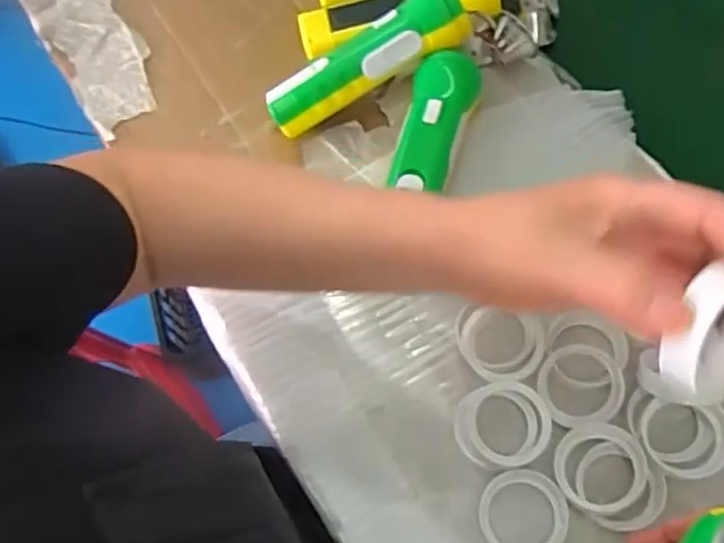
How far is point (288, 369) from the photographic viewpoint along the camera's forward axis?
438 mm

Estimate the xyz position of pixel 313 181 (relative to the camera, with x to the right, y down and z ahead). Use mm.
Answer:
(-23, -45, 332)

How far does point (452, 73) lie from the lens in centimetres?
48.1

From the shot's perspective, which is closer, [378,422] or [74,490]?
[74,490]

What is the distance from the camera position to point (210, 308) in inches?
18.36

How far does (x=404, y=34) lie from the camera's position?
18.67 inches

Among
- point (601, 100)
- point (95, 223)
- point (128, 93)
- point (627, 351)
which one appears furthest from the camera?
point (128, 93)

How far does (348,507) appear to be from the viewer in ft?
1.289

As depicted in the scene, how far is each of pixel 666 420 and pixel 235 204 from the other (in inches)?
11.67

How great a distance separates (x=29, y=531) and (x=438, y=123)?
0.364m

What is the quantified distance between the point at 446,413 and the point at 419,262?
0.152 metres

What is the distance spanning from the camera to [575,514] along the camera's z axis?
1.210ft

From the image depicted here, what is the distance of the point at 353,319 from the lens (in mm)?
445

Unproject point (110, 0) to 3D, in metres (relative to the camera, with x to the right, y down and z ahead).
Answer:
(-0.220, -0.238, 0.615)

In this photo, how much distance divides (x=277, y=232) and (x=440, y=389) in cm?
16.2

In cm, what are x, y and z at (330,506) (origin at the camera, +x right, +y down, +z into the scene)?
(-1.9, 15.0, 39.6)

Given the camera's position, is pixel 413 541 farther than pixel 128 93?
No

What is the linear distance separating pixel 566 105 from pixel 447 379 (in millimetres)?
251

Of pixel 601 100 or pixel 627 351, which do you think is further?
pixel 601 100

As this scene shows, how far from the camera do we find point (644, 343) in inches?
15.63

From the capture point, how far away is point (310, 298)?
456 mm

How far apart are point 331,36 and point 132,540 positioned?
415mm

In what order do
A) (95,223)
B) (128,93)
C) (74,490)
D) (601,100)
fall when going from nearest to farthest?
(74,490) < (95,223) < (601,100) < (128,93)
